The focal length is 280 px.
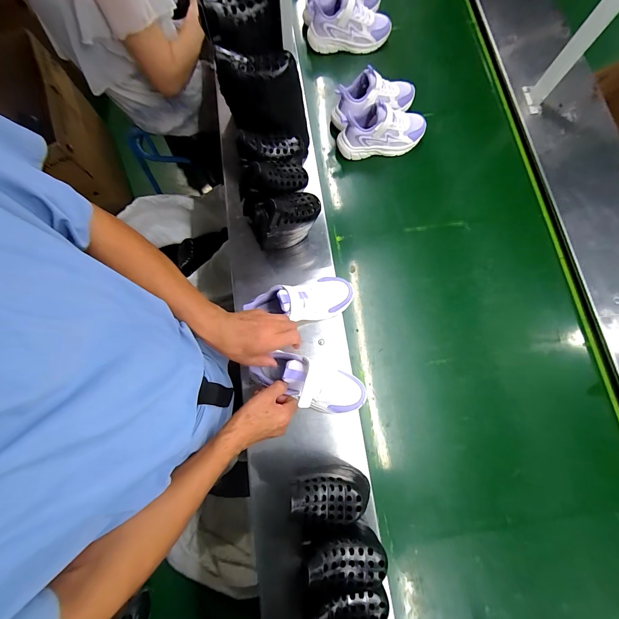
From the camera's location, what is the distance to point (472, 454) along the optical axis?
600mm

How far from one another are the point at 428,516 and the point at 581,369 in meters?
0.466

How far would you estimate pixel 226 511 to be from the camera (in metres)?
1.110

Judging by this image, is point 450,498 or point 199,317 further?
point 450,498

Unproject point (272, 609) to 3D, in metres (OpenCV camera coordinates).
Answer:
(-0.067, 0.539, 0.511)

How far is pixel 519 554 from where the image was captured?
0.553 m

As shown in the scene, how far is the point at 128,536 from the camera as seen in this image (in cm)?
30.9

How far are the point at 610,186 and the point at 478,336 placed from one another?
1.805 feet

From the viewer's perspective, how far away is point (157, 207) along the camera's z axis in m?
1.135

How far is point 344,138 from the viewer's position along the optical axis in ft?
2.387

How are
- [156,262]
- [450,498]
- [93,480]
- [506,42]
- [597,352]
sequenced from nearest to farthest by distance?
1. [93,480]
2. [156,262]
3. [450,498]
4. [597,352]
5. [506,42]

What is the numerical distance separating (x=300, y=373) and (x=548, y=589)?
628mm

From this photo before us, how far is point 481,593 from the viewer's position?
53.9 centimetres

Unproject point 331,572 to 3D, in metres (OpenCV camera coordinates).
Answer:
(0.031, 0.368, 0.399)

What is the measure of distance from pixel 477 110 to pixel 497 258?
0.440 metres

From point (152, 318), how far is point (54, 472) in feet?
0.550

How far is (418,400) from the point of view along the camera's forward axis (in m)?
0.627

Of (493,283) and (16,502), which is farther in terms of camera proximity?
(493,283)

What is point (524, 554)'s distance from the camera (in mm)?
553

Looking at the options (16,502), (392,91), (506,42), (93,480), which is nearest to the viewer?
(16,502)

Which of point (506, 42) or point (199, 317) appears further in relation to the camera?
point (506, 42)

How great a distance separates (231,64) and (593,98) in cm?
94.2

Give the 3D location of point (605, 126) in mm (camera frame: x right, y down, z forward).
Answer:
(774, -478, 745)
